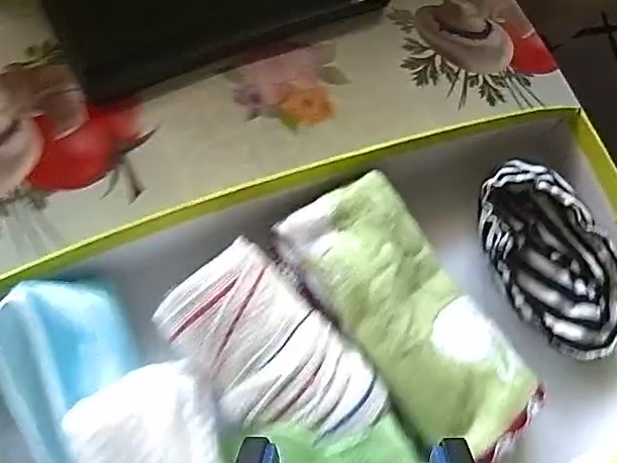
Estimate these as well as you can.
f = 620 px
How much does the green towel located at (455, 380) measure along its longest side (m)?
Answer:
0.107 m
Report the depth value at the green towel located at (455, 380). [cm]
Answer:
20.8 cm
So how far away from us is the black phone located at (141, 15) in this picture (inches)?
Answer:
9.5 in
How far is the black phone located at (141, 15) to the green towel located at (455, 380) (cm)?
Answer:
20.1 cm
